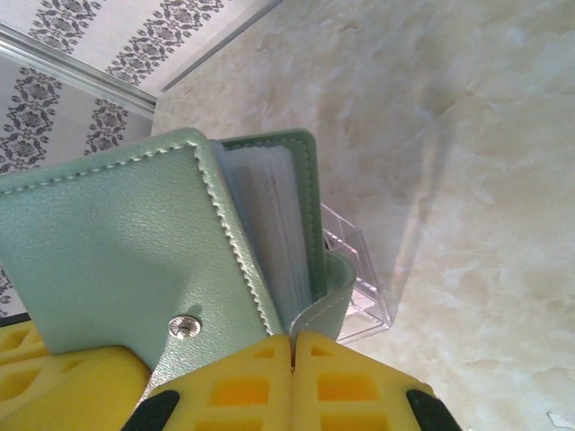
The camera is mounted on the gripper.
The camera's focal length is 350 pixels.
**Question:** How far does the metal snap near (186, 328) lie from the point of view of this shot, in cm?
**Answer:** 9.4cm or so.

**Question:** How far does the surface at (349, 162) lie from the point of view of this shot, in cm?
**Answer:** 36.1cm or so.

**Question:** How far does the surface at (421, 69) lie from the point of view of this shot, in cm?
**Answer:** 32.4cm or so.

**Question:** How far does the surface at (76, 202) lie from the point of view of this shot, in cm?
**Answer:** 7.7cm or so.

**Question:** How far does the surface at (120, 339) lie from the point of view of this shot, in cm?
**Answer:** 9.8cm or so.

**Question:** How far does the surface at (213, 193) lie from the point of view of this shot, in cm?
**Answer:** 7.7cm or so.

